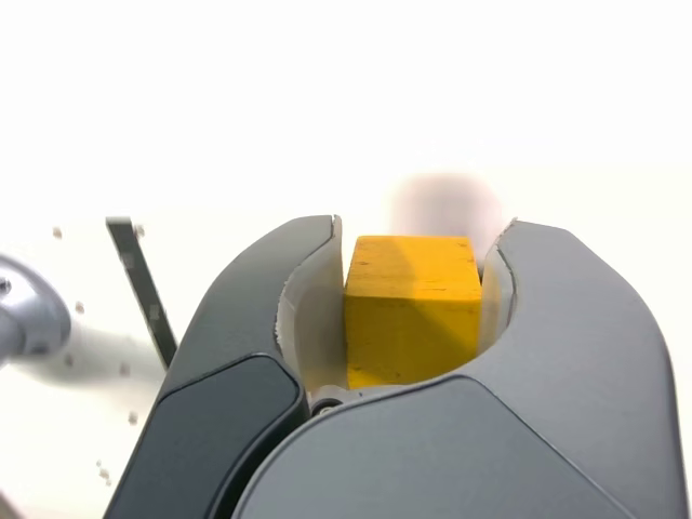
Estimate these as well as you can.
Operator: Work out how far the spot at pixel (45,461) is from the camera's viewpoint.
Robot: Looks like 462 millimeters.
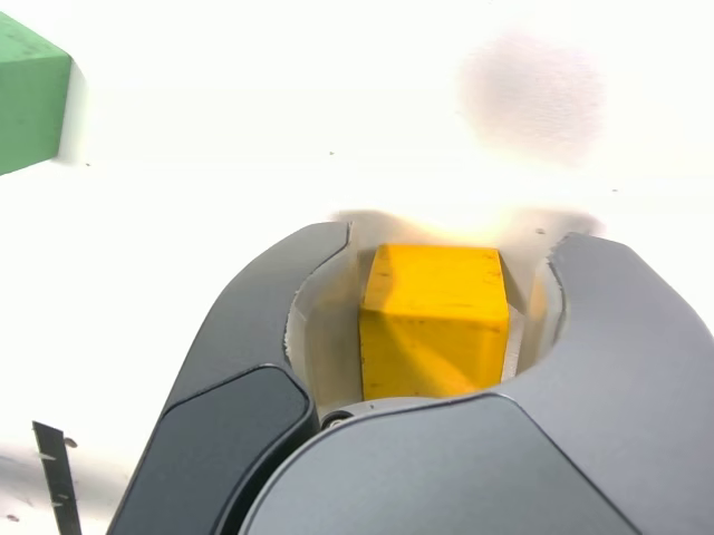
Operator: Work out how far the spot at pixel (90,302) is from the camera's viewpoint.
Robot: Looks like 195 millimeters.
